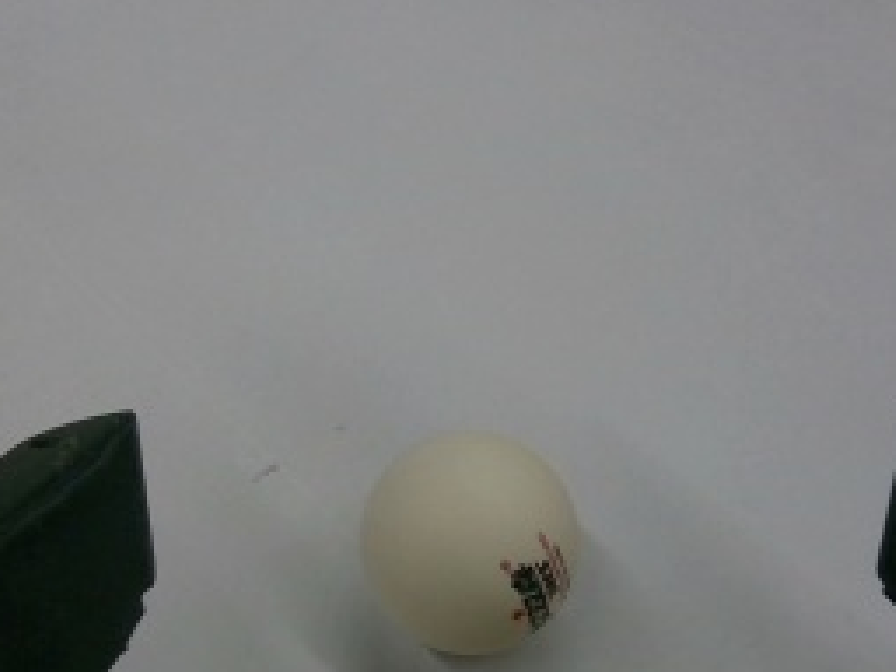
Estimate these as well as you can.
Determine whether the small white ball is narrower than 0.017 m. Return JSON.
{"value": false}
